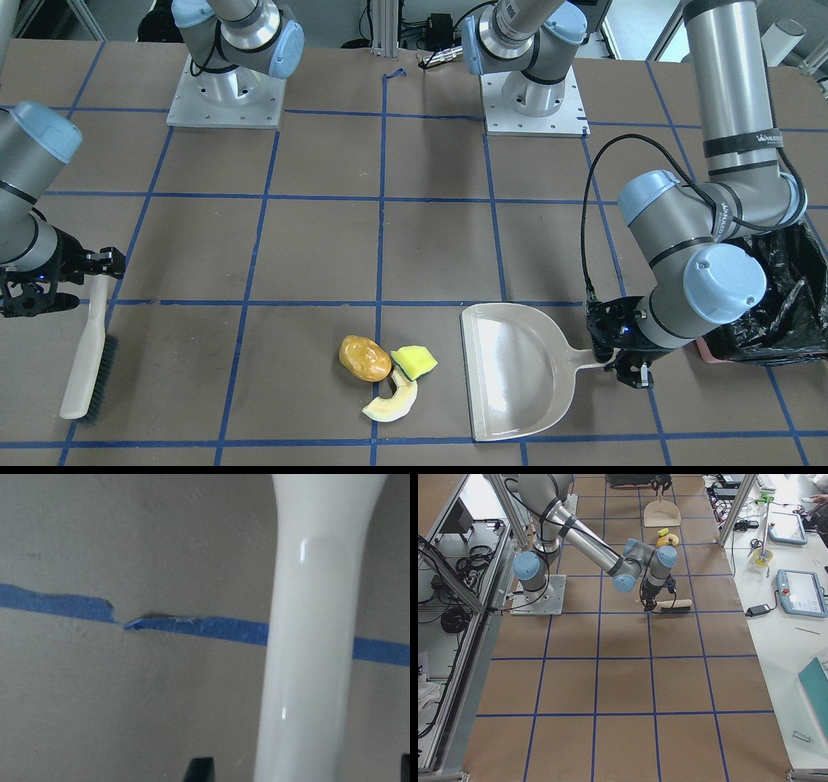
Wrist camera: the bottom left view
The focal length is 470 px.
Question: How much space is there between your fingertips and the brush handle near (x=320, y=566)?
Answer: about 0.075 meters

